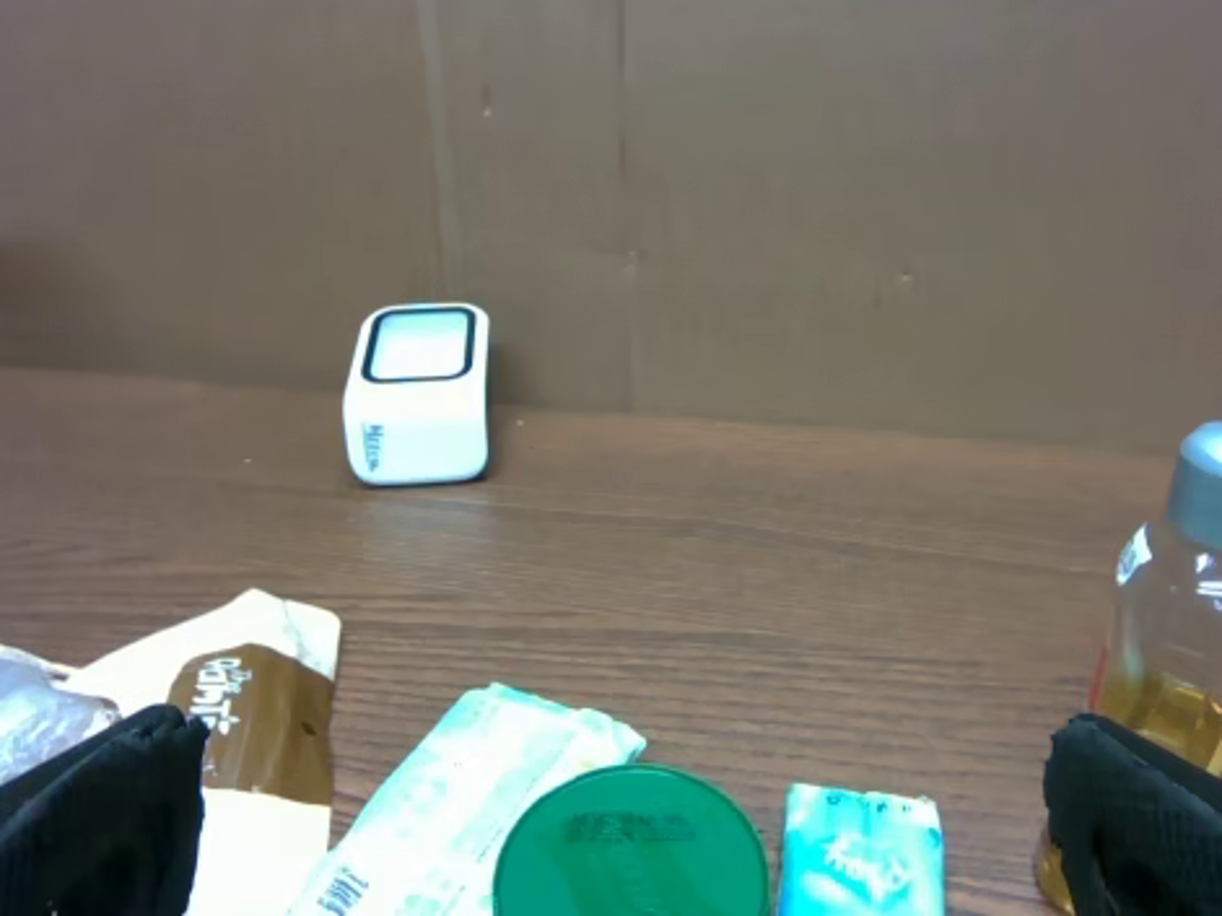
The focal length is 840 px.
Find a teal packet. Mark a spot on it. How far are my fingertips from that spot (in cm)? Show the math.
Where the fingertips would meet: at (644, 754), depth ≈ 9.5 cm
Teal packet: at (865, 836), depth ≈ 26.9 cm
Forward = object depth − fingertip depth = 26.9 − 9.5 = 17.4 cm
Right of the fingertips ≈ 7.1 cm
Down from the fingertips ≈ 9.1 cm
Total distance = √(forward² + right² + down²) = √(17.4² + 7.1² + 9.1²) = 20.9 cm
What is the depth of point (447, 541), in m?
0.488
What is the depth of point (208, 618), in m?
0.369
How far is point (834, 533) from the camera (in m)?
0.486
